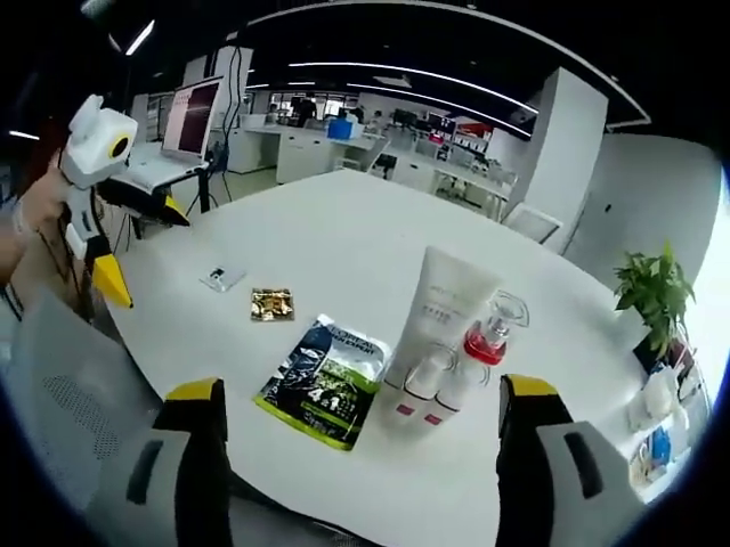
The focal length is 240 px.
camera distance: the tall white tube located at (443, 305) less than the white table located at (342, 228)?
yes
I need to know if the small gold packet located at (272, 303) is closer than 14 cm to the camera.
no
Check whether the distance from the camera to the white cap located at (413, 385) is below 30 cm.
yes
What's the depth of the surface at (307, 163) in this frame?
I'd say 264.5 cm.
